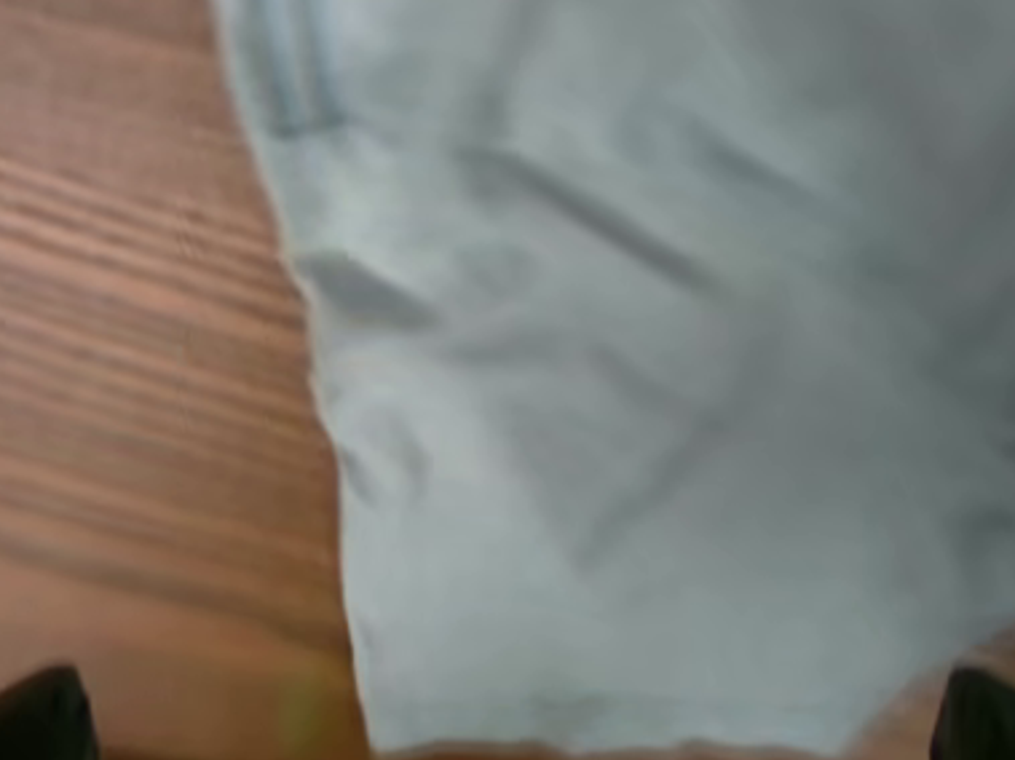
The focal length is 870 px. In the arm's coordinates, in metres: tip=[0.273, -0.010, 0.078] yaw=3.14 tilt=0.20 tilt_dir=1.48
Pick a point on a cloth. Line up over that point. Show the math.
Cloth: at (826, 242)
Going straight down, the gripper lands at: (527, 265)
Offset right in the image ≈ 0.058 m
Offset up in the image ≈ 0.006 m
Image right, in the arm's axes = (cos(yaw), sin(yaw)) = (cos(3.14), sin(3.14)) = (-1.000, 0.002)
Image up, in the arm's axes = (-sin(yaw), cos(yaw)) = (-0.002, -1.000)
Move = offset right * image right + offset up * image up = 0.058 * (-1.000, 0.002) + 0.006 * (-0.002, -1.000) = (-0.058, -0.006) m
Target = tip + move = (0.273, -0.010) + (-0.058, -0.006) = (0.215, -0.016) m
Distance to move = sqrt((-0.058)^2 + (-0.006)^2) = 0.058 m
Lined up to begin with (within 0.02 m)? 0.058 >= 0.02, so no
